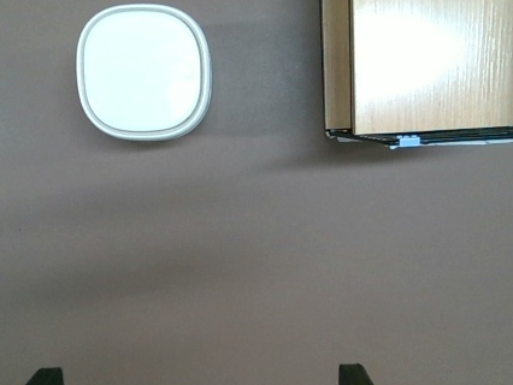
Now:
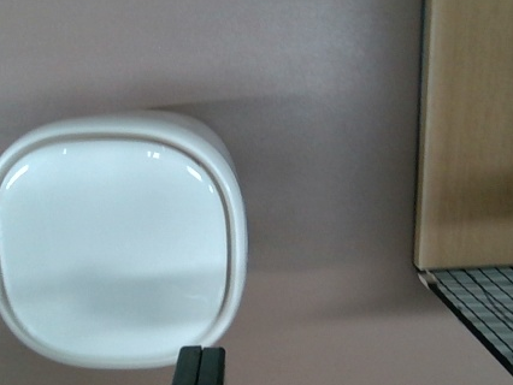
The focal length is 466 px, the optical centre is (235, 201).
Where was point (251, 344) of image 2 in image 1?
[223, 187]
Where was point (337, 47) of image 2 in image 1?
out of view
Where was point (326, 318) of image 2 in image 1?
[271, 168]
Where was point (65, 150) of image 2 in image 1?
[120, 16]
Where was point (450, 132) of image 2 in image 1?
[339, 40]
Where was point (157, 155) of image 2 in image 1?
[164, 19]
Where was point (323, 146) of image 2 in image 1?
[264, 53]
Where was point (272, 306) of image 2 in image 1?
[236, 160]
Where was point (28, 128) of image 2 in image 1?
hidden
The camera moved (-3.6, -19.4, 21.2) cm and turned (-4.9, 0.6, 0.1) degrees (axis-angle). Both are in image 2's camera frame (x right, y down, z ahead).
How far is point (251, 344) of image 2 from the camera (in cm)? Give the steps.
Same point in image 1: (223, 187)
Lens distortion: small
With the camera's turn undone = (223, 187) rotated by (4.9, -0.6, -0.1) degrees = (218, 147)
Disparity in y = 147 - 344 = -197 px
Pixels from centre = 147 - 201 = -54 px
Depth = (focal length * move down - pixels from centre * move ahead) / disparity = (466 * (-19.4) - (-54) * 21.2) / (-197) = (-9040.4 - (-1144.8)) / (-197) = -7895.6 / (-197) = 40.1 cm
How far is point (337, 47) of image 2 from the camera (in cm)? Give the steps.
Same point in image 1: out of view, so can't triangulate
Depth by eye ~ 33.7 cm
